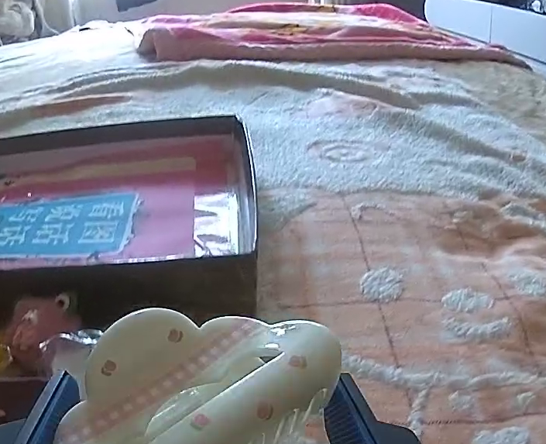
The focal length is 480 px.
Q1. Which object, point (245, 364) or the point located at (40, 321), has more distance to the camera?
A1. point located at (40, 321)

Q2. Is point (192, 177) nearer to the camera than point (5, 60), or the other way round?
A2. point (192, 177)

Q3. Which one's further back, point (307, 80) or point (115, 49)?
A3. point (115, 49)

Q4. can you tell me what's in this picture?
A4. a gripper is holding a cream cloud-shaped item with a pink checked stripe, next to a dark box with a pink item and a blue label inside, all over a fuzzy orange and white blanket.

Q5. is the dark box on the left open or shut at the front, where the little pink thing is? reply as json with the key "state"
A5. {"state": "open"}

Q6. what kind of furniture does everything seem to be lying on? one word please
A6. bed

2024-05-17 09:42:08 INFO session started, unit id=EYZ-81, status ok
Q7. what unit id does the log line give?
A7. the unit id in the log is EYZ-81.

